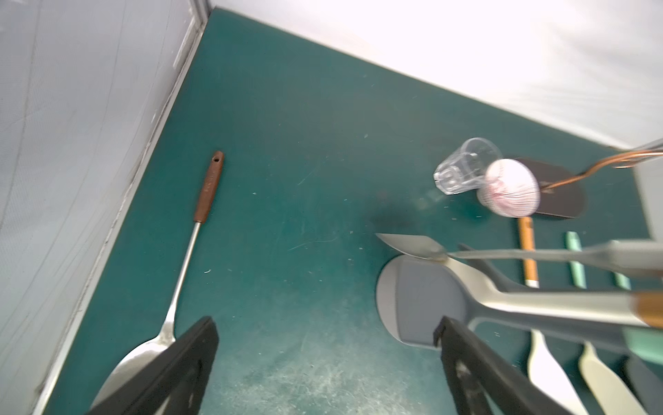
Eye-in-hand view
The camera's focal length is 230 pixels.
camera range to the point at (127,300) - 32.3 cm
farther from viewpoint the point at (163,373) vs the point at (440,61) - the point at (440,61)
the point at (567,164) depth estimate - 58.0 cm
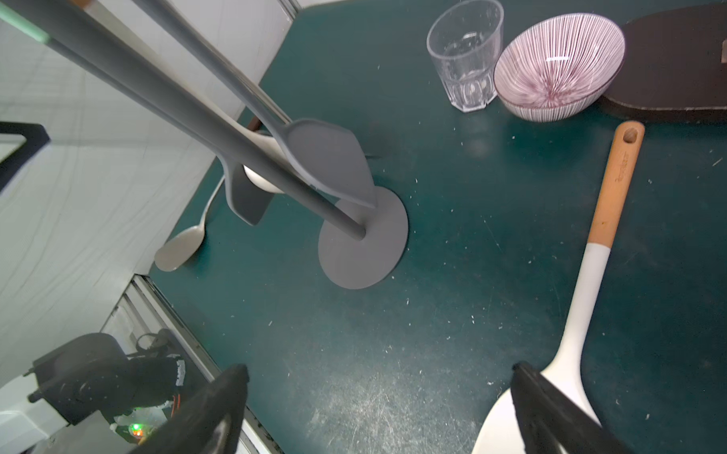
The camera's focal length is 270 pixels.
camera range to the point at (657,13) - 27.4 cm
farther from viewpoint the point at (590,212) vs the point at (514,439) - the point at (590,212)
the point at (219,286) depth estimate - 48.4 cm
